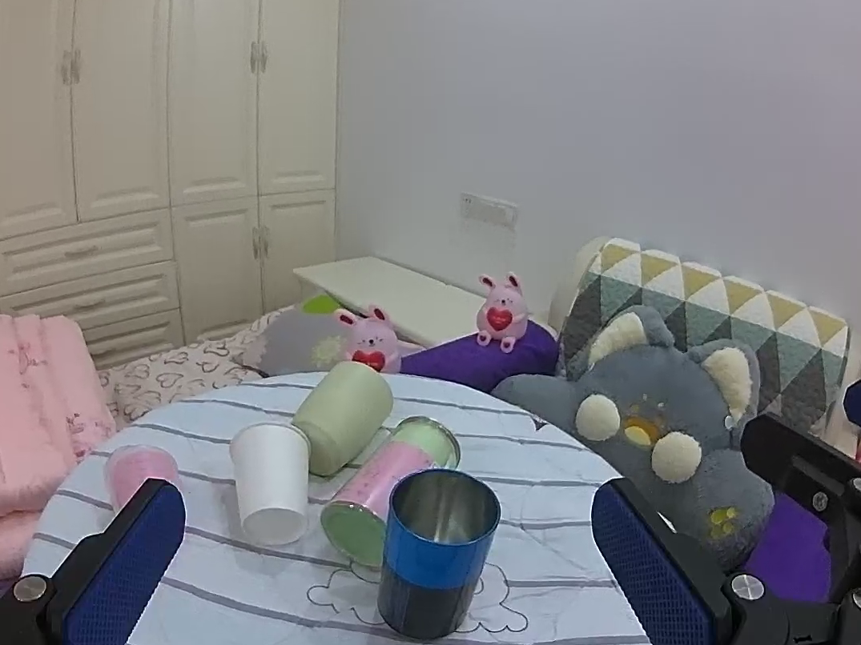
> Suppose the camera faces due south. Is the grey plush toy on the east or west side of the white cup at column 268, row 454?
west
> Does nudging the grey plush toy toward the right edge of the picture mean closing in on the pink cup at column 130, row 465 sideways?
no
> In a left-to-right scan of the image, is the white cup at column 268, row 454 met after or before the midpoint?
before
